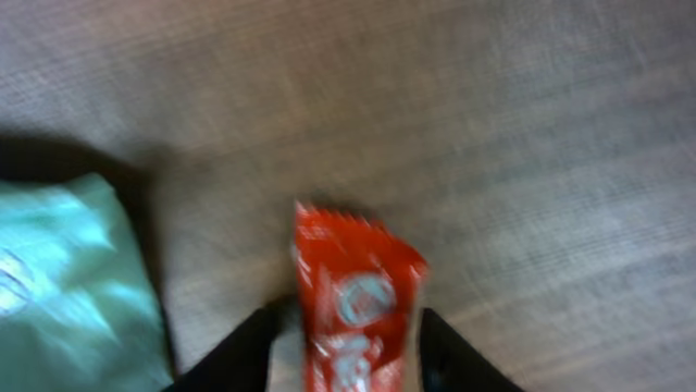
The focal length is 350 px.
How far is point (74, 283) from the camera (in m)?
0.083
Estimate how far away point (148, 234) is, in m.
0.089
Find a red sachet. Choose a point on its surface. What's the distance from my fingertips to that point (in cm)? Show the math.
Where the fingertips would meet: pixel (343, 324), depth ~ 9.5 cm
Red sachet: pixel (361, 270), depth ~ 8.3 cm
Forward = object depth - fingertip depth = 8.3 - 9.5 = -1.2 cm
Right of the fingertips ~ 0.4 cm
Down from the fingertips ~ -1.7 cm
Distance = sqrt(forward**2 + right**2 + down**2) = sqrt((-1.2)**2 + 0.4**2 + (-1.7)**2) = 2.1 cm
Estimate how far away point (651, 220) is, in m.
0.100
